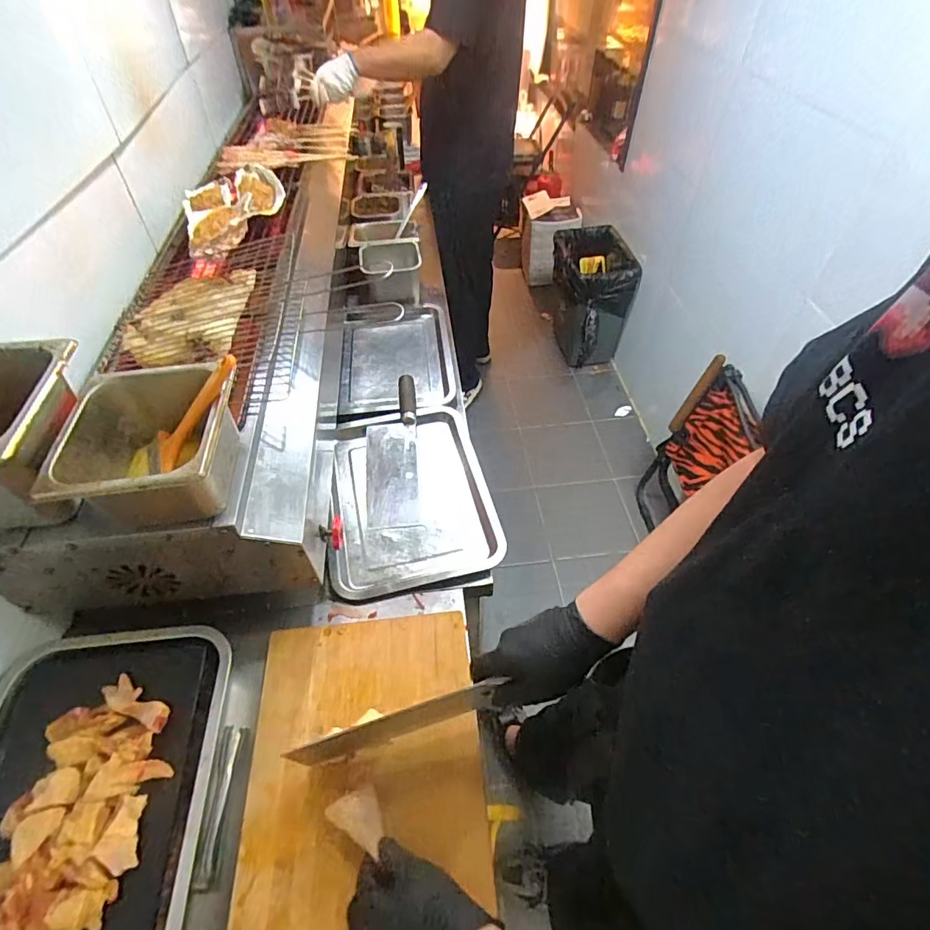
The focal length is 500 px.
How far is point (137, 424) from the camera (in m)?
0.472
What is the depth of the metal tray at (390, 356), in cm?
105.9
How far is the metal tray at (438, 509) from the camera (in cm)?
83.7
